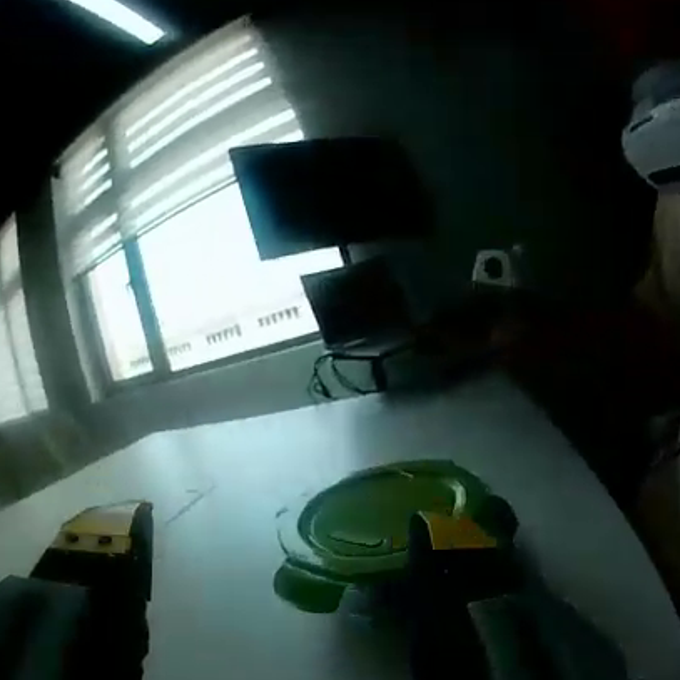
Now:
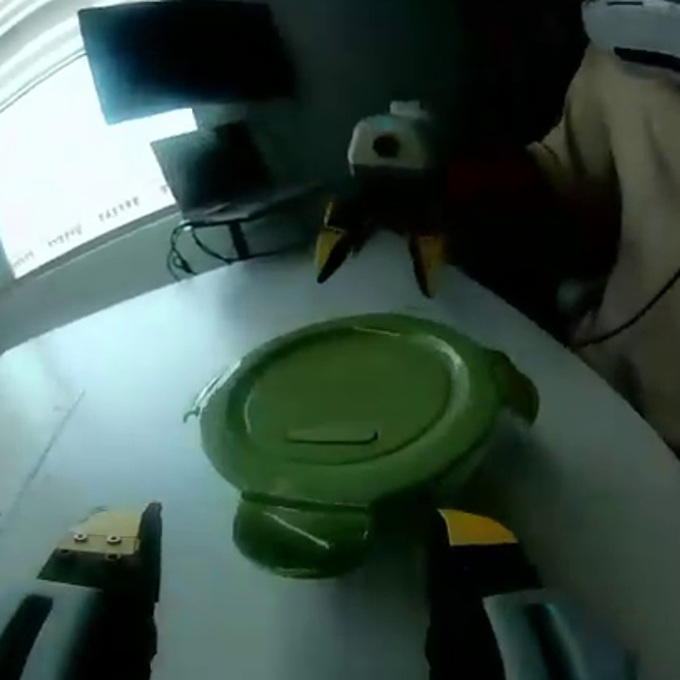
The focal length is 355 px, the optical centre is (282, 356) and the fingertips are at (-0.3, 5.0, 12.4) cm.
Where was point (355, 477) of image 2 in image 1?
[362, 562]
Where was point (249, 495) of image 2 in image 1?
[292, 560]
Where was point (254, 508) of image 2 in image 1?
[293, 569]
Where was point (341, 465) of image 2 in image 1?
[357, 556]
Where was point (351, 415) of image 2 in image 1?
[378, 529]
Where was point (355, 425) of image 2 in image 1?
[373, 534]
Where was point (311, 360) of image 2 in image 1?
[364, 490]
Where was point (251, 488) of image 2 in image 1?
[295, 556]
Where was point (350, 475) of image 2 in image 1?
[360, 561]
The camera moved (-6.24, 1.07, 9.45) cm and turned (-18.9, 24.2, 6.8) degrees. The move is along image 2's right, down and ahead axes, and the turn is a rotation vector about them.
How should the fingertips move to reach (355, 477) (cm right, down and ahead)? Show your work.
Same point in image 1: (362, 562)
Lens distortion: too large to triangulate
Estimated depth: about 13.3 cm
Right of the camera: about 2.9 cm
Down from the camera: about 4.8 cm
From the fingertips = (right, down, depth) - fingertips = (2.9, 4.8, 13.3) - (-0.3, 5.0, 12.4) = (3.2, -0.2, 0.9) cm
If I closed now, would that point be between the fingertips? maybe
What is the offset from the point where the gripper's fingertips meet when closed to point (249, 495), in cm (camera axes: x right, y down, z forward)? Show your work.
Same point in image 1: (292, 560)
Lens distortion: too large to triangulate
Estimated depth: about 13.6 cm
Right of the camera: about -1.4 cm
Down from the camera: about 5.7 cm
From the fingertips = (right, down, depth) - fingertips = (-1.4, 5.7, 13.6) - (-0.3, 5.0, 12.4) = (-1.1, 0.7, 1.2) cm
If I closed now, would that point be between the fingertips? maybe
